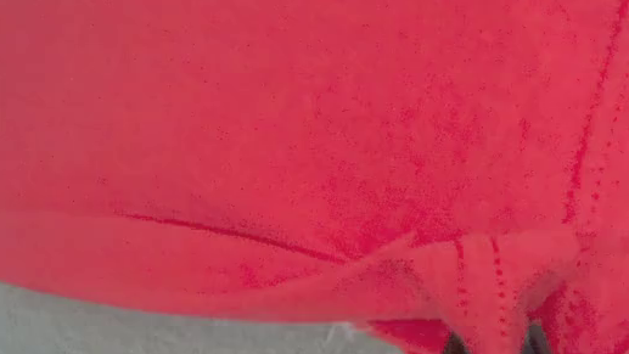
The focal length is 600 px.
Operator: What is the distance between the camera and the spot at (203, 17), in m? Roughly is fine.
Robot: Roughly 0.19 m.
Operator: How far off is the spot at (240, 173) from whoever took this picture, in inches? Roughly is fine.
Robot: Roughly 7 in.
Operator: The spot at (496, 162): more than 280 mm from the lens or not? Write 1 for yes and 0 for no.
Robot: 0
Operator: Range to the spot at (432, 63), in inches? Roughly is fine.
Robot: Roughly 6 in.
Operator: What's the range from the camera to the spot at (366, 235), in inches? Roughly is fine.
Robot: Roughly 6 in.
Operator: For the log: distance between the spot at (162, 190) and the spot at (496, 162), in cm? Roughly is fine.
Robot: Roughly 11 cm.
